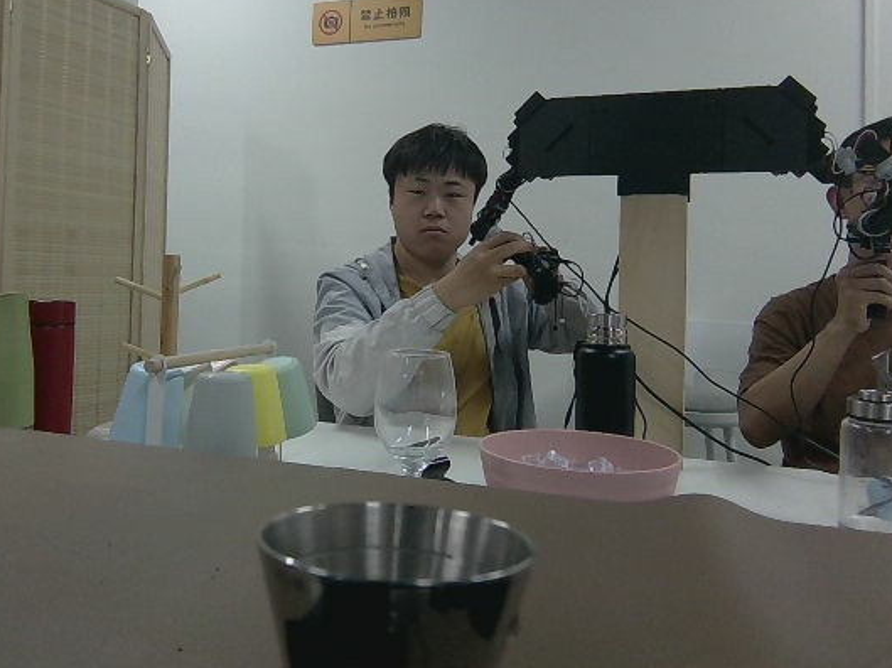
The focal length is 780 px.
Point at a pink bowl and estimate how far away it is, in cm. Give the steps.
Pixel: (650, 483)
Endpoints: (481, 454), (678, 474)
Size in the image = √((678 - 481)² + (474 - 454)²) = 198 px
True size ≈ 17.9 cm
Distance = focal length · true size / size in the image = 780 · 17.9 / 198 = 70.5 cm
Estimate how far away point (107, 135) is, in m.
1.927
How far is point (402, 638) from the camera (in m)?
0.188
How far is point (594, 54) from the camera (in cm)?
246.9
